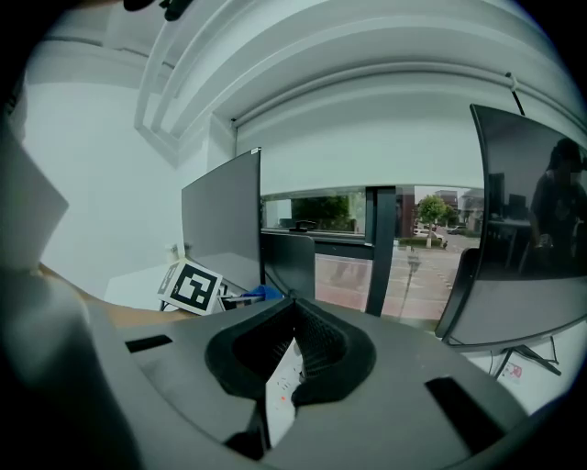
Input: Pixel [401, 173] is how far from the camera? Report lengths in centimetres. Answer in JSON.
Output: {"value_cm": 42.6}
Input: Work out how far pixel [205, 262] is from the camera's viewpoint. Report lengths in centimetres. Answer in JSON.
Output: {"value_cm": 48.2}
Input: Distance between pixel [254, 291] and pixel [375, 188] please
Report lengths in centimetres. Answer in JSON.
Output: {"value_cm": 58.8}
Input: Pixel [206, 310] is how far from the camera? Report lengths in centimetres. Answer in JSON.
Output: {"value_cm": 15.2}
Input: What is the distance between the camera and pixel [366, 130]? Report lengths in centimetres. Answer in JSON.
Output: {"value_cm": 46.5}
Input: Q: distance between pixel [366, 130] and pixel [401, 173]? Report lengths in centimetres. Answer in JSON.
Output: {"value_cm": 22.8}
